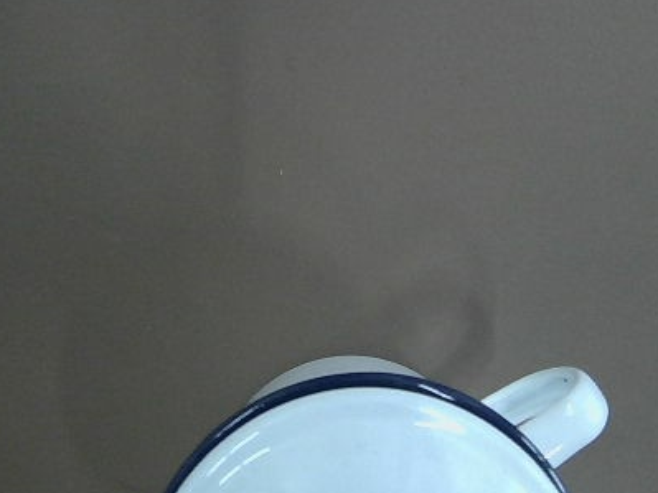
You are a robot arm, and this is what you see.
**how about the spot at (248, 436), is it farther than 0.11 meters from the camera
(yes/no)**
Yes.

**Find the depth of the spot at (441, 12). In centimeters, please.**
29.0 centimeters.

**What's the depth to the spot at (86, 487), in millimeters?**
282 millimeters.

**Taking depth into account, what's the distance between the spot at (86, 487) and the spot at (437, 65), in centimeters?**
20.4 centimeters.

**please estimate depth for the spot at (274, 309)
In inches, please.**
11.2 inches.

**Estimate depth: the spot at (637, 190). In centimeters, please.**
28.7 centimeters.

